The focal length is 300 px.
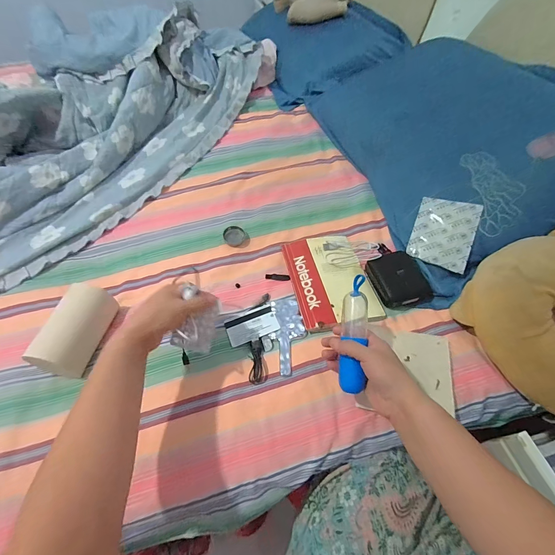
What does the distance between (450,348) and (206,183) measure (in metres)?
0.608

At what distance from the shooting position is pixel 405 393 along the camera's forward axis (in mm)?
341

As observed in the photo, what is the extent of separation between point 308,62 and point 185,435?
115.1 centimetres

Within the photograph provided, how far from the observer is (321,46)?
1054 mm

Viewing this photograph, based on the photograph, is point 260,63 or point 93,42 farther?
point 260,63

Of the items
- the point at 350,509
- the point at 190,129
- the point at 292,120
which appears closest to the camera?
the point at 350,509

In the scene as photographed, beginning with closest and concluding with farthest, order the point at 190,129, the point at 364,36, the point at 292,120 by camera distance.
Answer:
the point at 190,129 → the point at 292,120 → the point at 364,36

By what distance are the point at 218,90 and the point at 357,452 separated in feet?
3.140

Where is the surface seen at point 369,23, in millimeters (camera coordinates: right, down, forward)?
(313, -868, 1031)

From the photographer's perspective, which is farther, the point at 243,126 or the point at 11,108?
the point at 243,126

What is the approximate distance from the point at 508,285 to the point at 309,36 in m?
1.116

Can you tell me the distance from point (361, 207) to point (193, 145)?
18.59 inches

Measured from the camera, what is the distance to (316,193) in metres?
0.701

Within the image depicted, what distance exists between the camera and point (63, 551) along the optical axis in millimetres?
228

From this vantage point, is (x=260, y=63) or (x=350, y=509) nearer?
(x=350, y=509)

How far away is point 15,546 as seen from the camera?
0.720ft

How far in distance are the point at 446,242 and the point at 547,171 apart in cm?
21.4

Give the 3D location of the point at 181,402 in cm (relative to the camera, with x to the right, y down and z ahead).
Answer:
(-14.0, 18.3, 44.1)

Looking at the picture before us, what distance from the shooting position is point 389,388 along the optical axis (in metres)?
0.351

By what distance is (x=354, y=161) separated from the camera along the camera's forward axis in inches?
30.05

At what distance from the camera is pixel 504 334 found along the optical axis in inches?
17.31

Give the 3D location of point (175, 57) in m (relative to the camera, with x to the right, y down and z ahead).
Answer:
(-0.289, -0.622, 0.854)

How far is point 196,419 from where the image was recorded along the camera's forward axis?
431mm
